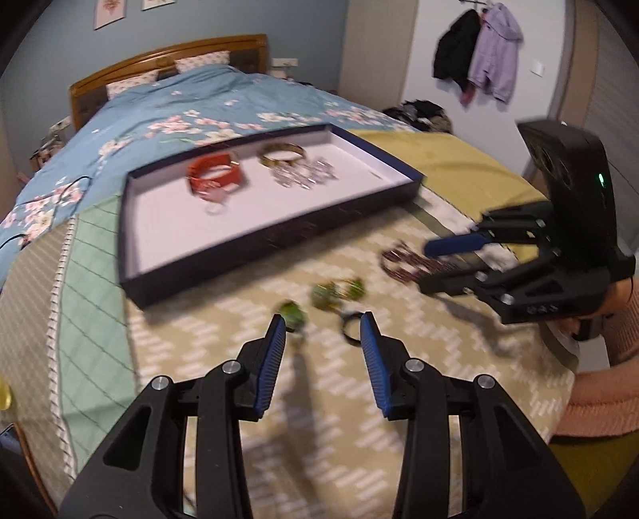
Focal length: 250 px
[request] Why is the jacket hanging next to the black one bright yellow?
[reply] It isn't yellow; the garment hanging beside the black one is light purple.
[request] Who is nearer to the camera, pixel (383, 175) or pixel (151, 305)?
[reply] Pixel (151, 305).
[request] Work out how far the dark blue tray at (280, 236) is from the camera's viewpoint.
[reply] 7.0 in.
[request] Tell me how far it is between the dark blue tray at (280, 236) and pixel (386, 64).
[reply] 90.6 in.
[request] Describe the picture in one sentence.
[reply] A gripper's two blue-tipped jaws point at some jewellery on a patterned cloth, with a shallow tray holding more pieces, another black gripper at the right, and a bed with a blue floral cover behind.
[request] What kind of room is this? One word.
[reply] Bedroom
